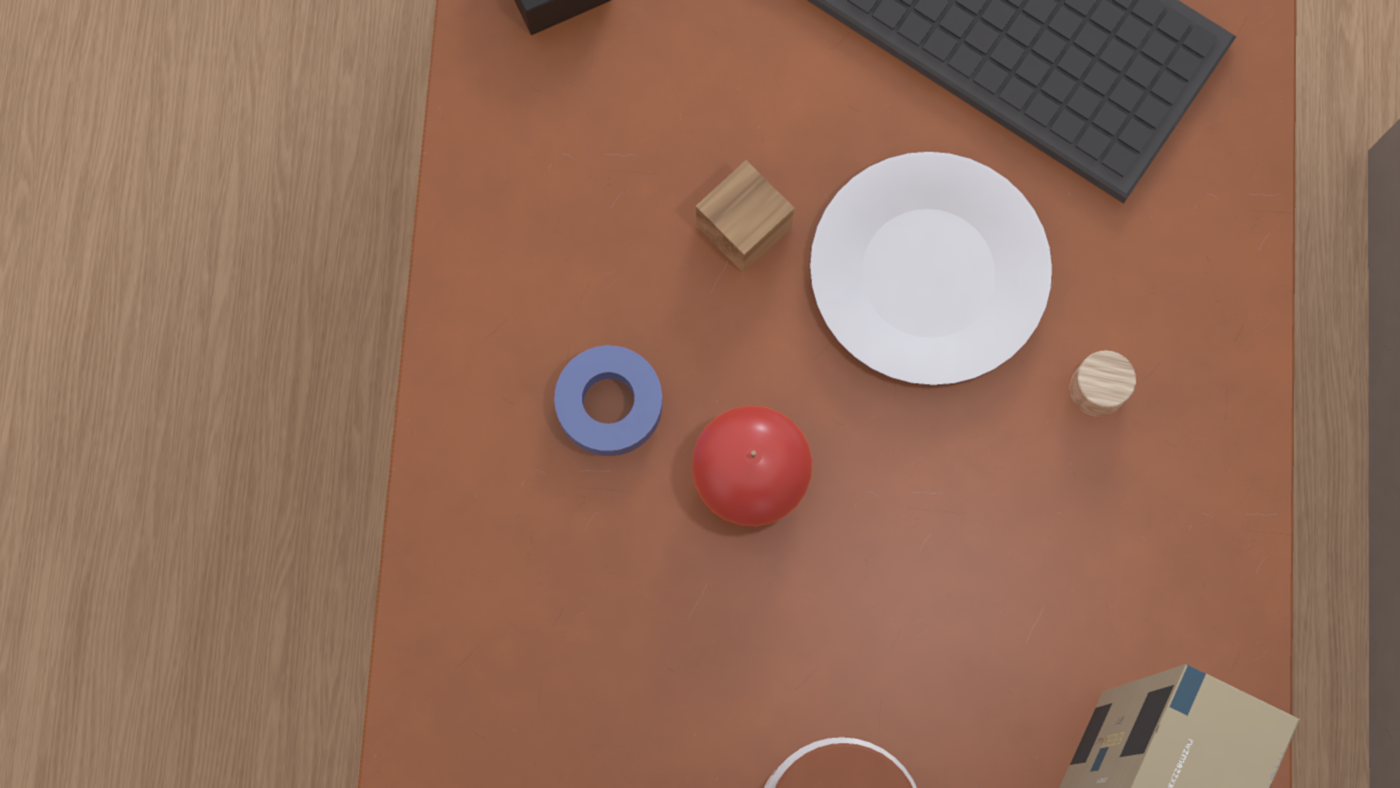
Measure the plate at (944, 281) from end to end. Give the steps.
Real span ≈ 14.7 cm
Edge pixels: (847, 183), (1015, 352)
Apparent span = √((1015 − 847)² + (352 − 183)²) = 238 px
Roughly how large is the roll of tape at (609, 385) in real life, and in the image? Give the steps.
Real span ≈ 6.7 cm
Edge pixels: (609, 346), (609, 455)
Apparent span = 455 − 346 = 109 px
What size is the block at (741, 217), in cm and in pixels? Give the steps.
Real span ≈ 4.9 cm
Edge pixels: (715, 244), (773, 187)
Apparent span = √((773 − 715)² + (244 − 187)²) = 81 px
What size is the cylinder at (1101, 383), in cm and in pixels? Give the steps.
Real span ≈ 4.0 cm
Edge pixels: (1078, 407), (1126, 359)
Apparent span = √((1126 − 1078)² + (407 − 359)²) = 68 px
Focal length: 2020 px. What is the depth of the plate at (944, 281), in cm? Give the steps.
Distance from the camera = focal length × real span / apparent span = 2020 × 14.7 / 238 = 124.8 cm
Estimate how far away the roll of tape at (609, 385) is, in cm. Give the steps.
Distance from the camera = focal length × real span / apparent span = 2020 × 6.7 / 109 = 124.2 cm
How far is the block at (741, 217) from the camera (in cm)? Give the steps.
Distance from the camera = focal length × real span / apparent span = 2020 × 4.9 / 81 = 122.2 cm
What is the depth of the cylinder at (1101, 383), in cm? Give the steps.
Distance from the camera = focal length × real span / apparent span = 2020 × 4.0 / 68 = 118.8 cm
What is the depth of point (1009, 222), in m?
1.25
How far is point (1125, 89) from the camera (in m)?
1.26
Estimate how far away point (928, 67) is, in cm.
126.6
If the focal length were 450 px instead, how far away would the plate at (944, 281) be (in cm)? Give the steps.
Distance from the camera = focal length × real span / apparent span = 450 × 14.7 / 238 = 27.8 cm
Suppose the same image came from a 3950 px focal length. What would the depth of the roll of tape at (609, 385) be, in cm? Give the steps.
Distance from the camera = focal length × real span / apparent span = 3950 × 6.7 / 109 = 242.8 cm
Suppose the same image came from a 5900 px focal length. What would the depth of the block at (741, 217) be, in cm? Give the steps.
Distance from the camera = focal length × real span / apparent span = 5900 × 4.9 / 81 = 356.9 cm
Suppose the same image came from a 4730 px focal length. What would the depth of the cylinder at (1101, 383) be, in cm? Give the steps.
Distance from the camera = focal length × real span / apparent span = 4730 × 4.0 / 68 = 278.2 cm
